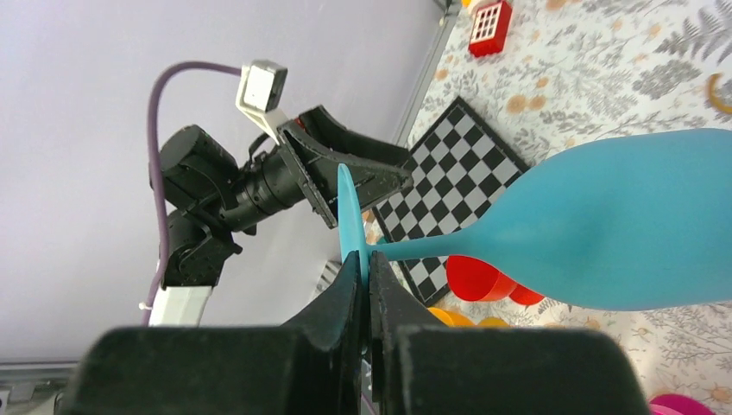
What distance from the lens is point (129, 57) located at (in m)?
0.61

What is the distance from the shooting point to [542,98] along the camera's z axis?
65.8 centimetres

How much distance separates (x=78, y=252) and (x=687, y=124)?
0.98m

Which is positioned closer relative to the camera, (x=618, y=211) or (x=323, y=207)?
(x=618, y=211)

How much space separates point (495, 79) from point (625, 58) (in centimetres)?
22.6

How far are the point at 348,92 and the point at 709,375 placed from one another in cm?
78.0

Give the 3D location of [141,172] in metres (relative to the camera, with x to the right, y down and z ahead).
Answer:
(-0.418, -0.072, 0.678)

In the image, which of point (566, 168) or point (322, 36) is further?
point (322, 36)

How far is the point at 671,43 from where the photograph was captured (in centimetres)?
53.2

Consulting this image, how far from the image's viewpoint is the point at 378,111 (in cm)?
93.5

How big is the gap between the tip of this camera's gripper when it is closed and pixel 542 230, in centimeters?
6.8

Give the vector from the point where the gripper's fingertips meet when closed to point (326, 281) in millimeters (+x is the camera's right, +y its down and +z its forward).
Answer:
(-111, 163, 826)

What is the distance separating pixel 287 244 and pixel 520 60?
0.64m

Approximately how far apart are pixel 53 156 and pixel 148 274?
0.881 feet

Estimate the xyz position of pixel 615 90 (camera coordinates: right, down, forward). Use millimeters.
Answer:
(382, -188, 572)

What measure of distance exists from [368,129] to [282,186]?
600 millimetres

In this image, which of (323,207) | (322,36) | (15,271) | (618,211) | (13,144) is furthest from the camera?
(322,36)

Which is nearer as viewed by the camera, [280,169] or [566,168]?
[566,168]

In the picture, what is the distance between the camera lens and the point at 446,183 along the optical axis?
74.2 centimetres

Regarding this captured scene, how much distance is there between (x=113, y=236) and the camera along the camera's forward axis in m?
0.68

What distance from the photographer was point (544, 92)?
65.8 centimetres

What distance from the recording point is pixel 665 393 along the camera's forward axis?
446 millimetres

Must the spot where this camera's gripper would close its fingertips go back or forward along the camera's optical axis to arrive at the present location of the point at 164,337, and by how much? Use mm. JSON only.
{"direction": "back", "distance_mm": 116}

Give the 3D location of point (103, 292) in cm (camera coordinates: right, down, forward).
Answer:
(-50.7, 15.4, 70.3)

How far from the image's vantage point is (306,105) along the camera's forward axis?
0.82 meters

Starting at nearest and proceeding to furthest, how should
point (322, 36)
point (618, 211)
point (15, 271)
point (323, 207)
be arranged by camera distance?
point (618, 211) < point (323, 207) < point (15, 271) < point (322, 36)

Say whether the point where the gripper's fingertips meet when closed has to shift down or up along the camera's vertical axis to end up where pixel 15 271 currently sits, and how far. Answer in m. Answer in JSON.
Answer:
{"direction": "down", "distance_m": 0.082}
